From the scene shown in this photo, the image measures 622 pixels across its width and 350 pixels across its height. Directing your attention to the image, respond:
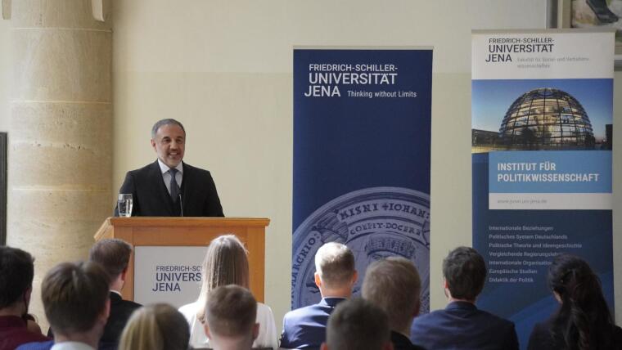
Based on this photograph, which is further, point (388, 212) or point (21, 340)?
point (388, 212)

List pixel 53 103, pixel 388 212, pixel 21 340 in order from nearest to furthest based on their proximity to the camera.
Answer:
1. pixel 21 340
2. pixel 388 212
3. pixel 53 103

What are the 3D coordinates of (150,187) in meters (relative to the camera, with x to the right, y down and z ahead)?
(-0.98, 0.08, 9.67)

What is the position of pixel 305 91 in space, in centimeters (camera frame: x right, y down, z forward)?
(-3, -53, 1008)

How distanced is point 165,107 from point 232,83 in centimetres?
66

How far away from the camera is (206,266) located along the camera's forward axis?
6.73 meters

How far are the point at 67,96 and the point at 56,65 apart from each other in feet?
0.96

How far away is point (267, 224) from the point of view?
808 centimetres

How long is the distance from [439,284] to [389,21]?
7.89ft

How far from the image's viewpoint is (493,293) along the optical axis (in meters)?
10.5

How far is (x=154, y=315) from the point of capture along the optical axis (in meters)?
4.37

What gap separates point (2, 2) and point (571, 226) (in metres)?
6.36

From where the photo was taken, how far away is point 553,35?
34.0 feet

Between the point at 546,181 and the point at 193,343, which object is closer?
the point at 193,343

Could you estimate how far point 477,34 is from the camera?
34.4 ft

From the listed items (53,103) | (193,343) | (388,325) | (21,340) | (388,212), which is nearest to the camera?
(388,325)

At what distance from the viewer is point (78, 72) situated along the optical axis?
1404 cm

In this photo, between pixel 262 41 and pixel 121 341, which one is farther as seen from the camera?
pixel 262 41

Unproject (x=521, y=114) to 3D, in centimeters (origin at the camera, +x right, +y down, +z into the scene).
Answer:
(138, -39, 1039)

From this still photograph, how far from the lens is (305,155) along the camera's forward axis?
33.1ft

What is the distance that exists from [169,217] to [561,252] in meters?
3.29

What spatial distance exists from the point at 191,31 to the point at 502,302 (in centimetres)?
519

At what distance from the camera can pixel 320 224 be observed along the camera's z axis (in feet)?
32.8
